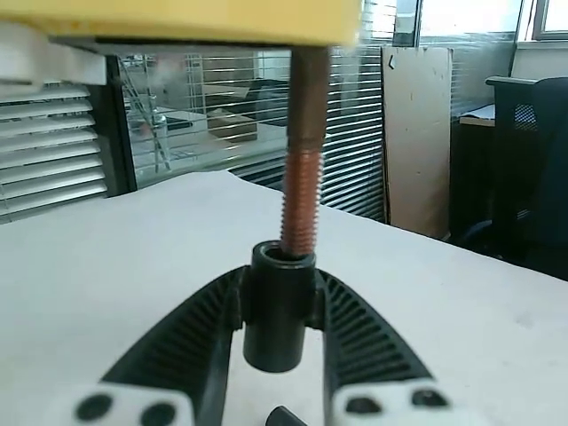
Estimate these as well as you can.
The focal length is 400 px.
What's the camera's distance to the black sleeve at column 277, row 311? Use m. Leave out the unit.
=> 0.122
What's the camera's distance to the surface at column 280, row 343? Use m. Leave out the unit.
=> 0.127
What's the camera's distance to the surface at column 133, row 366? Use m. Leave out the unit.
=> 0.085
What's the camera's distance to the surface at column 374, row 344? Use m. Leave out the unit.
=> 0.094
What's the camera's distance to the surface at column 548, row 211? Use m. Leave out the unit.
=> 0.594
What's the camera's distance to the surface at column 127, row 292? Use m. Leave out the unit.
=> 0.428
